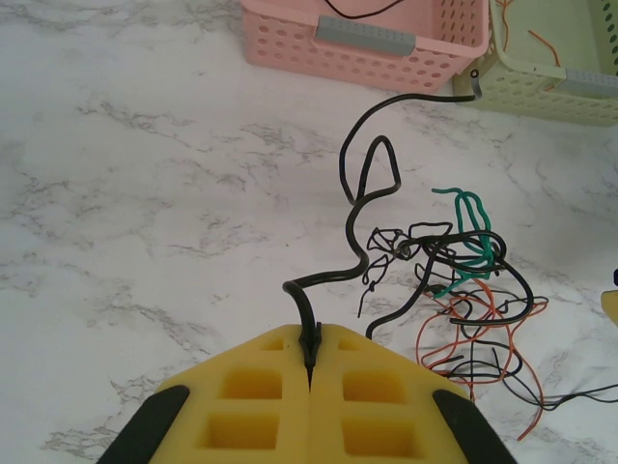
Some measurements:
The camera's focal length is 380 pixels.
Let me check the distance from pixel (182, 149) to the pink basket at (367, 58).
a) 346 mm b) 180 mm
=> b
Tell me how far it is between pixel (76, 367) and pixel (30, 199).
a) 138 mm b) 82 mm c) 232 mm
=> a
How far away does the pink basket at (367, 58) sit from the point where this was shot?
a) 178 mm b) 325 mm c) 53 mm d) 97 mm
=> b
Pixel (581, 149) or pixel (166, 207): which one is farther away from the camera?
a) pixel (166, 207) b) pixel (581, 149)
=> b
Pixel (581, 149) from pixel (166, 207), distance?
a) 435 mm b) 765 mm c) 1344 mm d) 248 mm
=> a
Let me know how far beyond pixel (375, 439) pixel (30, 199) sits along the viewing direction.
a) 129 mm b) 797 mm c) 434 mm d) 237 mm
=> d
